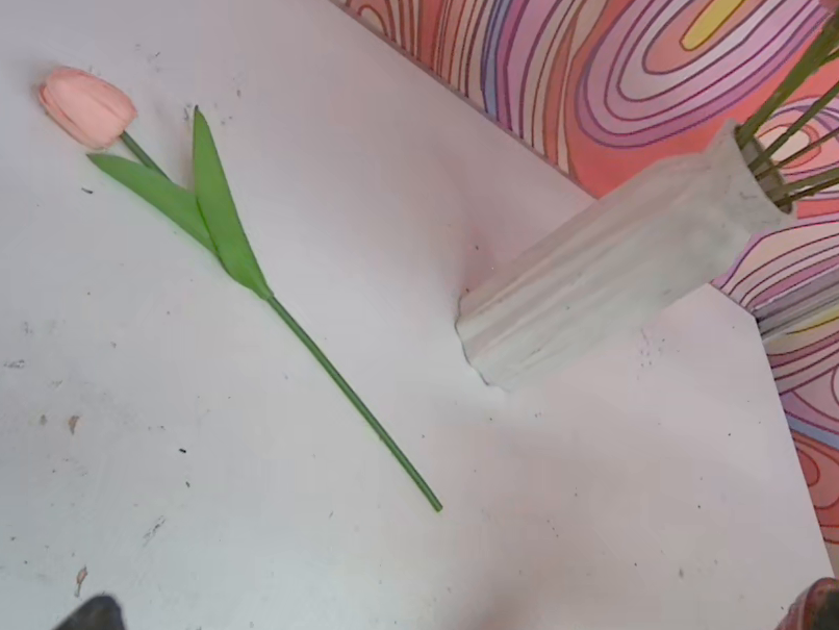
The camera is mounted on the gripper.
For the white vase to be deleted by the crop, which half of the frame should be trimmed off, left or right? Answer: right
Which side of the image is free of the white vase, left or right? Answer: left
